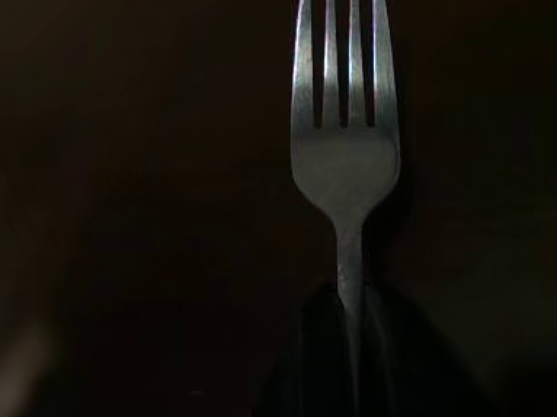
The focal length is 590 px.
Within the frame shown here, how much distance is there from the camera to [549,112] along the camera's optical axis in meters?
0.107

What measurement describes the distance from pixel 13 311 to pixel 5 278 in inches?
0.48

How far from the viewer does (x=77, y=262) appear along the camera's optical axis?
160 millimetres

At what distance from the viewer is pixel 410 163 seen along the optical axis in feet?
0.383

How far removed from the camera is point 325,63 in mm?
122

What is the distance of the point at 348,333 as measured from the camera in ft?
0.307

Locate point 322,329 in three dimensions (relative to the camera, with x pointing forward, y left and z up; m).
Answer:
(0.088, -0.007, -0.018)

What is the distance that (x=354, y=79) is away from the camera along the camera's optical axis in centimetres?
11.7

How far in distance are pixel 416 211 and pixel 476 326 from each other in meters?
0.024

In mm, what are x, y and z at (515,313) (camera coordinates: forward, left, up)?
(99, -40, -18)

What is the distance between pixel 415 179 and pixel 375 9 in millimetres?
40

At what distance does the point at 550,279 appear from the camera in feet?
0.323

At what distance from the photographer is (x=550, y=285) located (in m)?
0.098

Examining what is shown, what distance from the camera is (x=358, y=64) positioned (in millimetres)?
120

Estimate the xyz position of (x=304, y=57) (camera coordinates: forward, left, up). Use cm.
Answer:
(12.5, -0.6, 3.2)
